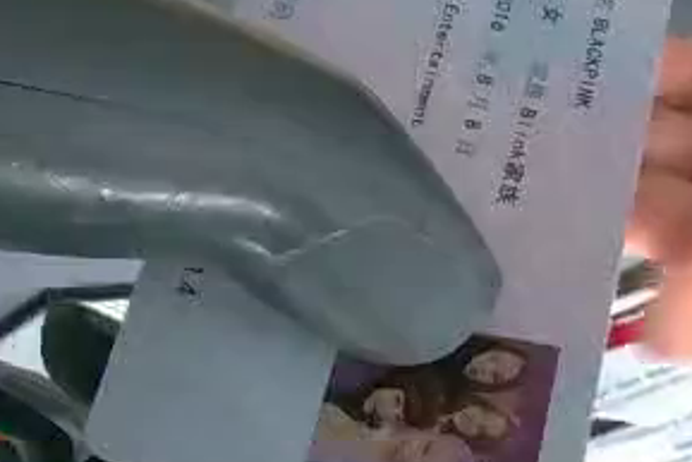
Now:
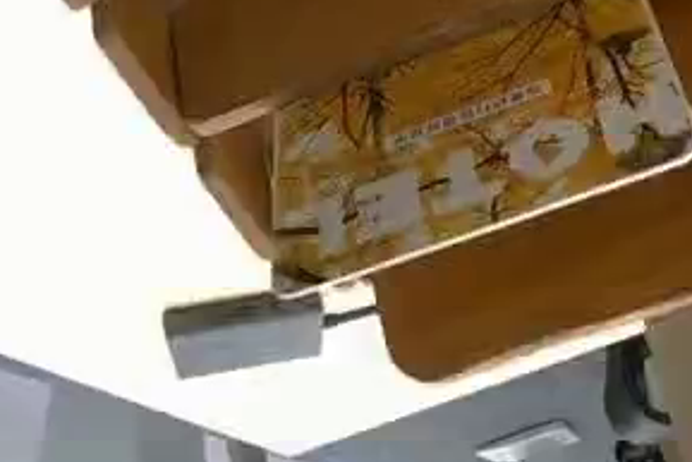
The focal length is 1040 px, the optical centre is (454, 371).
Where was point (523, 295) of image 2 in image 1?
out of view
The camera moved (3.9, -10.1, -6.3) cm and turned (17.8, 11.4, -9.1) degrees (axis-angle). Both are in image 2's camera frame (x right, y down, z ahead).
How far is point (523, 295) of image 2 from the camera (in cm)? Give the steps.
In image 1: out of view, so can't triangulate
Depth by eye ≈ 18.9 cm
